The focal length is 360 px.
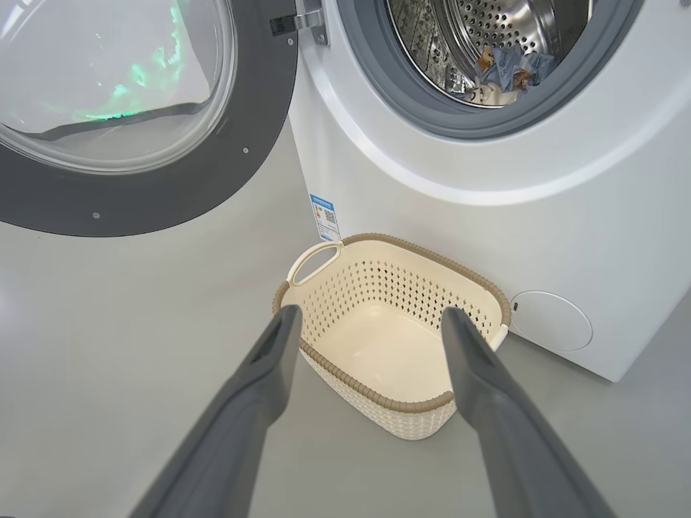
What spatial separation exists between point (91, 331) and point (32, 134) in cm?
41.9

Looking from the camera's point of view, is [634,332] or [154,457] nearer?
[634,332]

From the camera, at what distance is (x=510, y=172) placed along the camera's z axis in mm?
381

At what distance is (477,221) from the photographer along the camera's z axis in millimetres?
428

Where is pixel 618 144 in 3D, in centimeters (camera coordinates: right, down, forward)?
(23.9, -10.0, 29.3)

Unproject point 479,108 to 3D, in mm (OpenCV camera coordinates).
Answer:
(155, -175, 401)

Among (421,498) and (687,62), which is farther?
(421,498)

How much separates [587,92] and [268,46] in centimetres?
34.0

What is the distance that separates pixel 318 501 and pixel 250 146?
431mm

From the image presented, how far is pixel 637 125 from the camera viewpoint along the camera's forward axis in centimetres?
27.6

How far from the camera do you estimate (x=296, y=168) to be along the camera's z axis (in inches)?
39.76

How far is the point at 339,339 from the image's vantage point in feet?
1.839

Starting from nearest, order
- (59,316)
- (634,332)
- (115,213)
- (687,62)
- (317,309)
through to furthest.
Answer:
1. (687,62)
2. (634,332)
3. (115,213)
4. (317,309)
5. (59,316)

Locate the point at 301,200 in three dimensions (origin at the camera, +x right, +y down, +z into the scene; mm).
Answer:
(-109, -146, 884)

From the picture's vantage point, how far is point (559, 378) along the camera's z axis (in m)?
0.452

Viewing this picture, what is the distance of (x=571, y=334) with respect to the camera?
1.389ft

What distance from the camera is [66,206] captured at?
1.295 feet

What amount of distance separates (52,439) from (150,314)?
0.228m

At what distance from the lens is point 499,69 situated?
45.4 centimetres

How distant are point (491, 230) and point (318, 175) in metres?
0.311

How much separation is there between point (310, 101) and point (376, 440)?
468 millimetres

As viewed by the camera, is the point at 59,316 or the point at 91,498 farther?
the point at 59,316

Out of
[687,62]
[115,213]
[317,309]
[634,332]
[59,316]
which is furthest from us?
[59,316]
